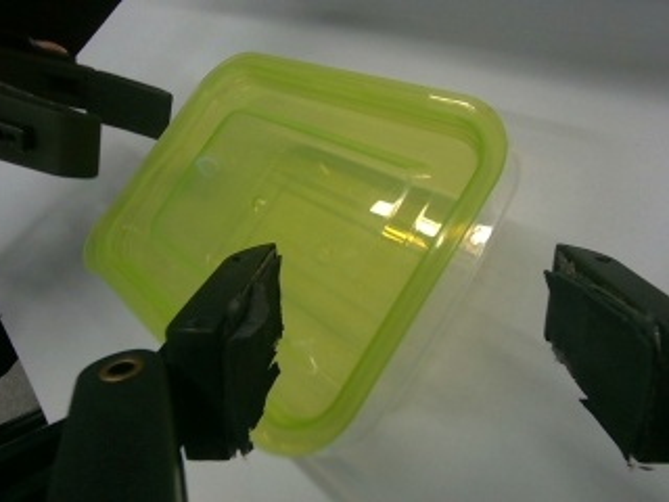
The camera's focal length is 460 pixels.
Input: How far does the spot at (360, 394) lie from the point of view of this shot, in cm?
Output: 16.2 cm.
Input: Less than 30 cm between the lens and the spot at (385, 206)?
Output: Yes.
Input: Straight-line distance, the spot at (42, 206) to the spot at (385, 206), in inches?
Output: 11.1 in.
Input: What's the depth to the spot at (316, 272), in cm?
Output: 19.4 cm.
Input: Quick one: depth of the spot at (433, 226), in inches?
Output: 6.9 in.
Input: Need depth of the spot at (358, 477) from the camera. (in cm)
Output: 15.2 cm.
